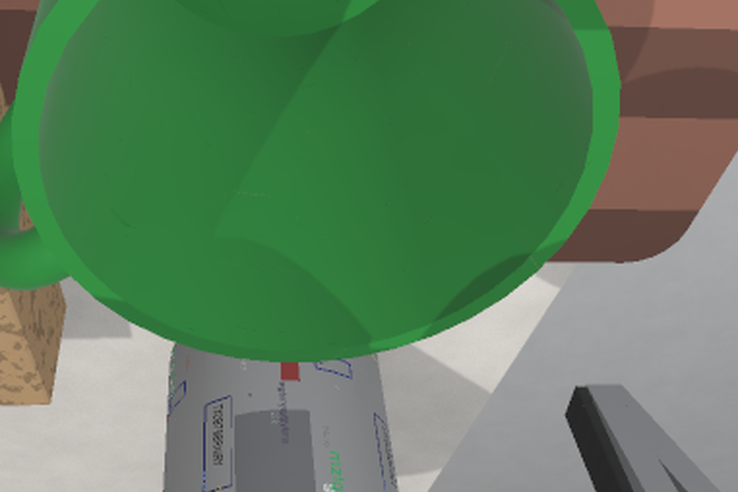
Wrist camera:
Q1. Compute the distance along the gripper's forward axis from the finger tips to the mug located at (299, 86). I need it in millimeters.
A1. 100 mm

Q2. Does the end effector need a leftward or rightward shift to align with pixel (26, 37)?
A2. Left

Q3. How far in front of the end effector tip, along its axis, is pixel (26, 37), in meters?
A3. 0.122 m

